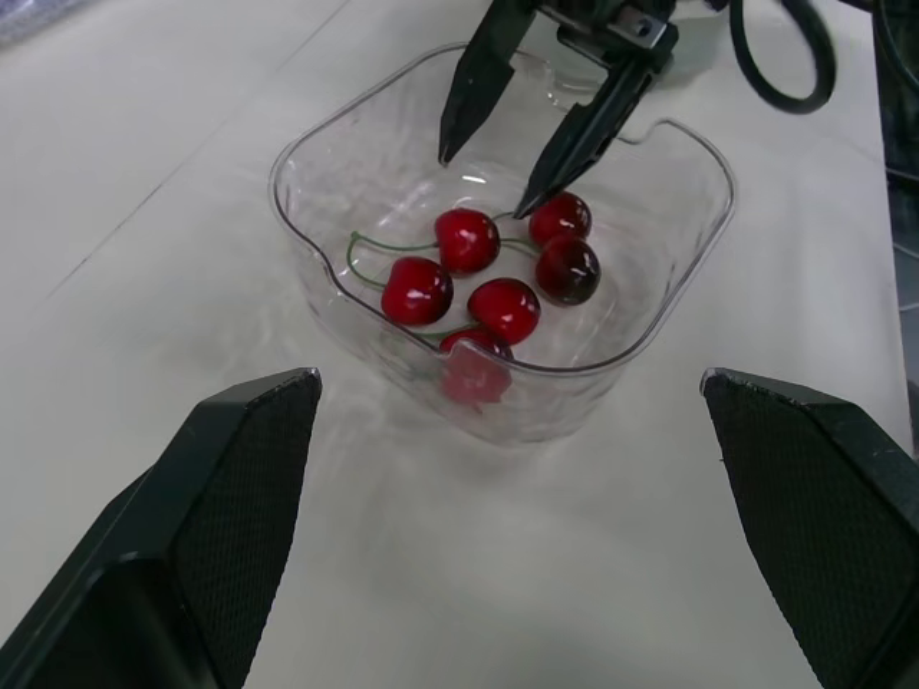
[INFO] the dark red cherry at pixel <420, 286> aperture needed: 3.0 centimetres
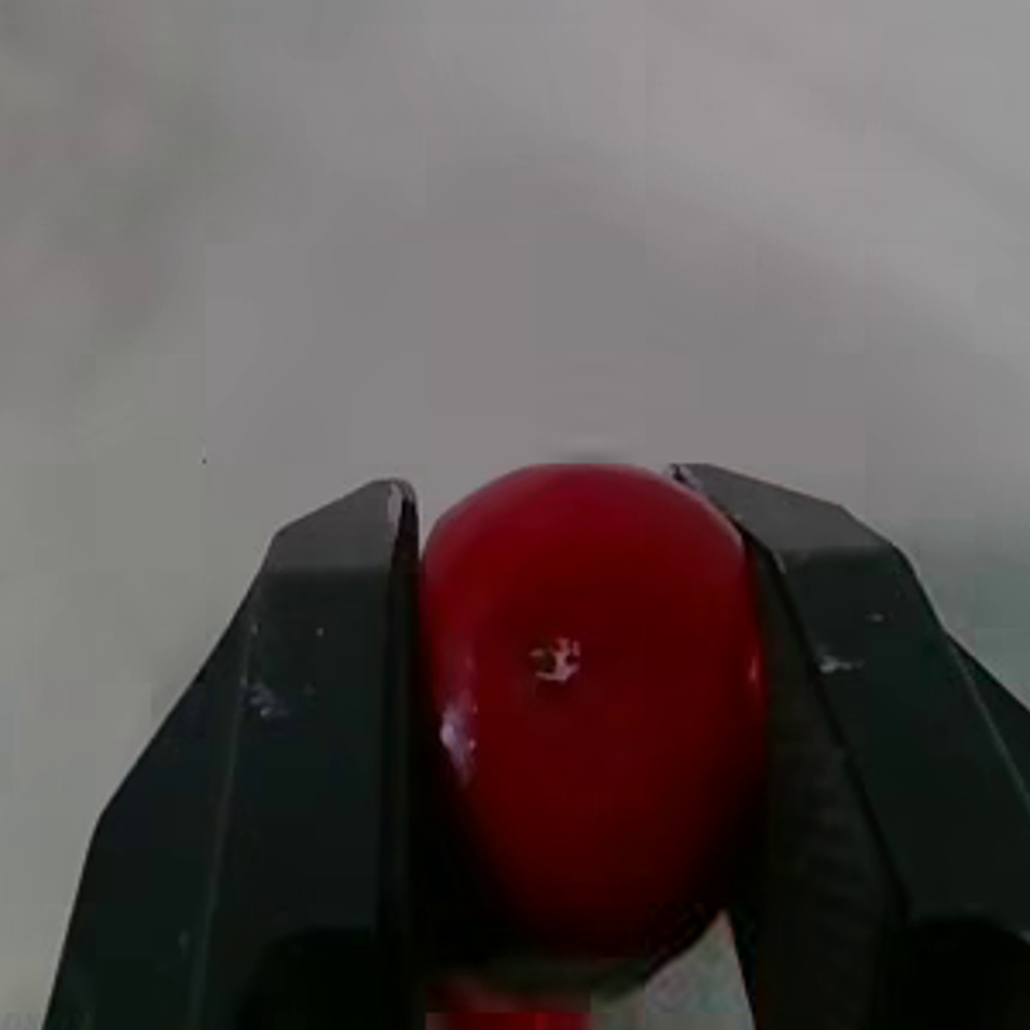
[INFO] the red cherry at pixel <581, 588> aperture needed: 1.8 centimetres
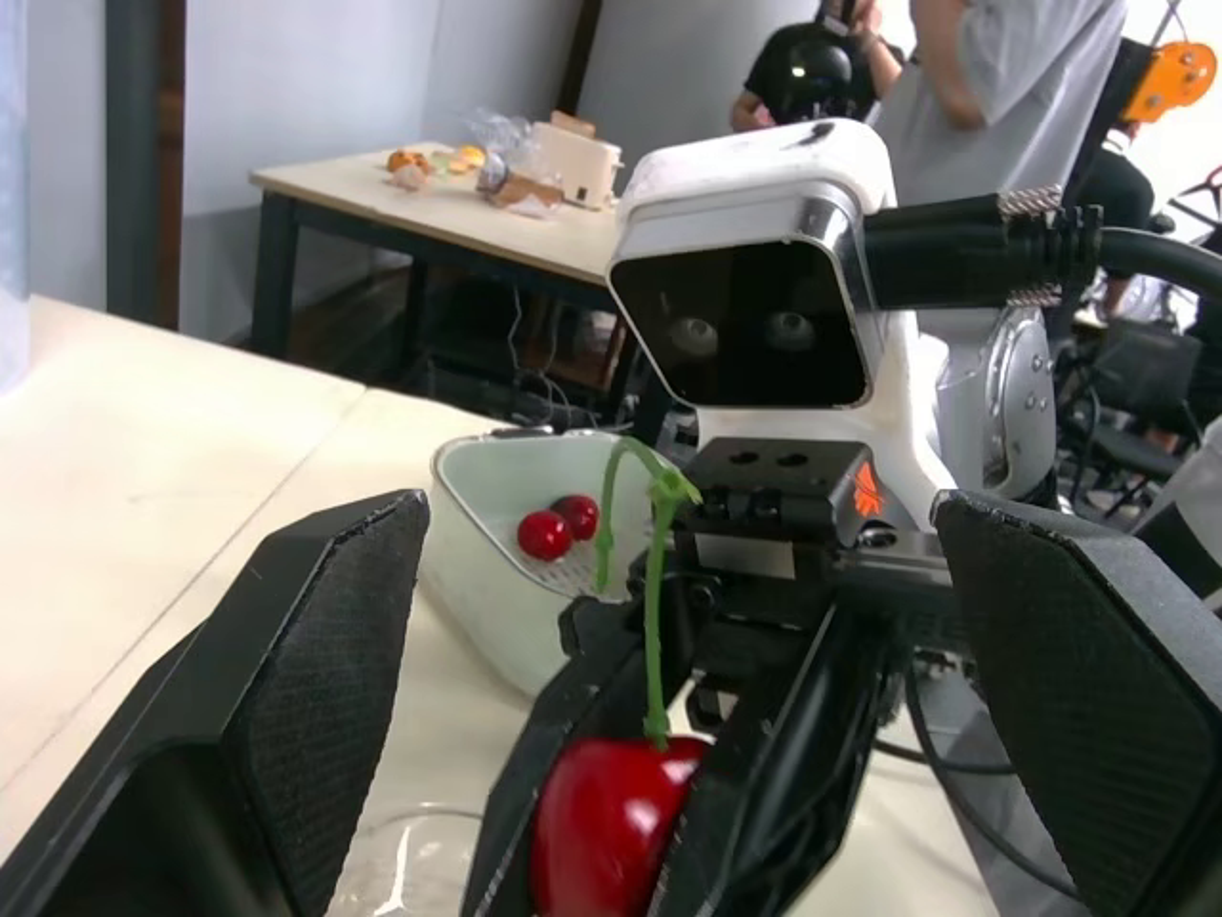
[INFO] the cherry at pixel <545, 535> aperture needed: 3.0 centimetres
